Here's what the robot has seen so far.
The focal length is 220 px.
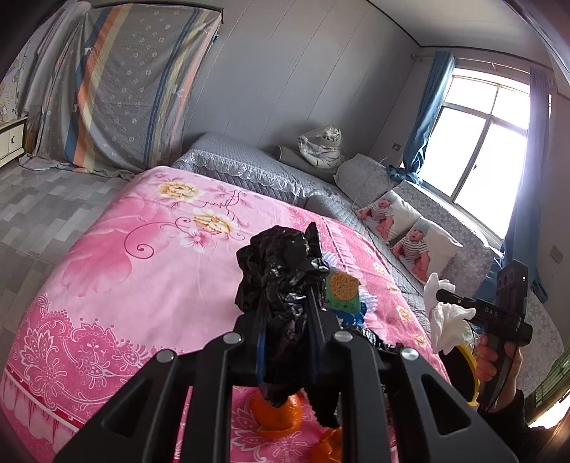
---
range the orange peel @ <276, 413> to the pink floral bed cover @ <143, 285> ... 0.222m
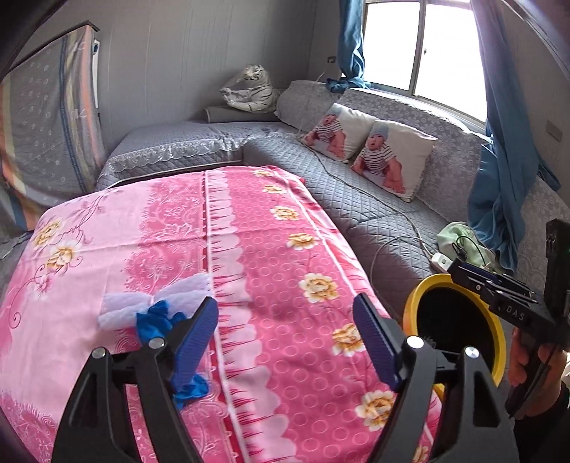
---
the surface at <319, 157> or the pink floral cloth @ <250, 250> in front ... The pink floral cloth @ <250, 250>
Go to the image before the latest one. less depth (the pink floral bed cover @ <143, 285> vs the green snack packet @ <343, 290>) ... The pink floral bed cover
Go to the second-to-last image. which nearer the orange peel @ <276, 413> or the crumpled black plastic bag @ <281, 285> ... The crumpled black plastic bag
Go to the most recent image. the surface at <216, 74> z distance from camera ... 1.643m
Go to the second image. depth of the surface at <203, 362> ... 0.192m
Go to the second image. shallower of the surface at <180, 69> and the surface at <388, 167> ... The surface at <388, 167>
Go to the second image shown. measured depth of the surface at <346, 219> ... 0.697m
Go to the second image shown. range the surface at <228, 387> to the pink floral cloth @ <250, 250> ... 0.195m
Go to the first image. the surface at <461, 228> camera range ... 1.158m
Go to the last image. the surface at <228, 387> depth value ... 0.173m
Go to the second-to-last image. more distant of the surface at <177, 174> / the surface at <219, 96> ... The surface at <219, 96>
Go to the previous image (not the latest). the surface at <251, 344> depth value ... 0.076m
